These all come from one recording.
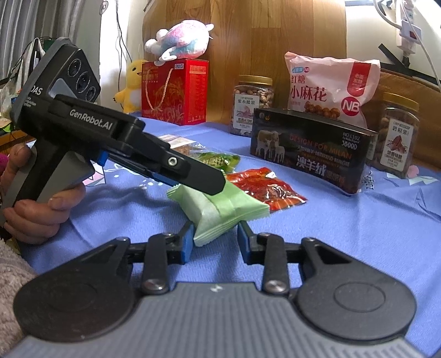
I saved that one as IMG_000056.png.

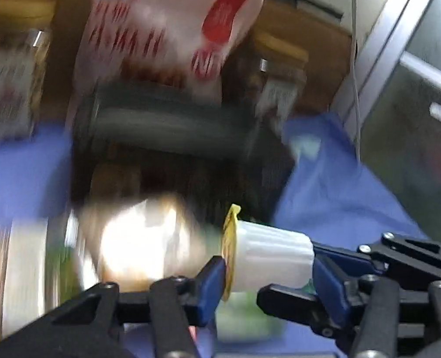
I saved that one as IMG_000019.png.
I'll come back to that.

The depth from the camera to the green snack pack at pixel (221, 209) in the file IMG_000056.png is 140 mm.
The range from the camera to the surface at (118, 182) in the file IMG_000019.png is 265 mm.
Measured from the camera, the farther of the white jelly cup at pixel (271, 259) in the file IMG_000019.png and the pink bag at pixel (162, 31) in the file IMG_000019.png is the pink bag.
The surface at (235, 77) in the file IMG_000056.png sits 553 mm from the camera.
